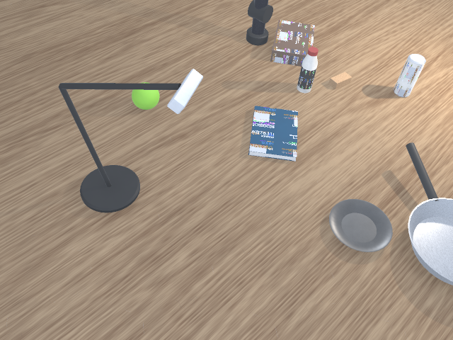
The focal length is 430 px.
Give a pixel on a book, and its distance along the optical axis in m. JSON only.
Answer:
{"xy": [274, 133], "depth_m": 1.211}

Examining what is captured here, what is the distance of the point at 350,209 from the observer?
106.1 cm

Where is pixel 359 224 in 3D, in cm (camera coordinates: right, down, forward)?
(32.3, 13.2, 103.9)

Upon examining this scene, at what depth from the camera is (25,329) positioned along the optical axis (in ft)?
2.731

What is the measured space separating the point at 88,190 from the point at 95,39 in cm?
68.9

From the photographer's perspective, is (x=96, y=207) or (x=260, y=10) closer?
(x=96, y=207)

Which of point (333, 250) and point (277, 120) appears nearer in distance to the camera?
point (333, 250)

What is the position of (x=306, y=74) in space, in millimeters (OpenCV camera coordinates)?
(247, -295, 1311)

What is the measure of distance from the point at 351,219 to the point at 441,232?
21.8 centimetres

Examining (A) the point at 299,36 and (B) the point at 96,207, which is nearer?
(B) the point at 96,207

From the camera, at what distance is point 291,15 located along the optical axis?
167.9cm

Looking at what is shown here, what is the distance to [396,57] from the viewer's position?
1531 millimetres

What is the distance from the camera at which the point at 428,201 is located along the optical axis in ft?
3.434

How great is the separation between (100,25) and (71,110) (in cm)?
79.6

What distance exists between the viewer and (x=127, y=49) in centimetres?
146.1

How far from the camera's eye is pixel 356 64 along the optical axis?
1484 millimetres

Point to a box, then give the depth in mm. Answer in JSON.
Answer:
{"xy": [291, 42], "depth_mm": 1467}

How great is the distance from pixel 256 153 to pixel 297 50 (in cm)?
47.5

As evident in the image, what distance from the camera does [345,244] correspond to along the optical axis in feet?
3.223
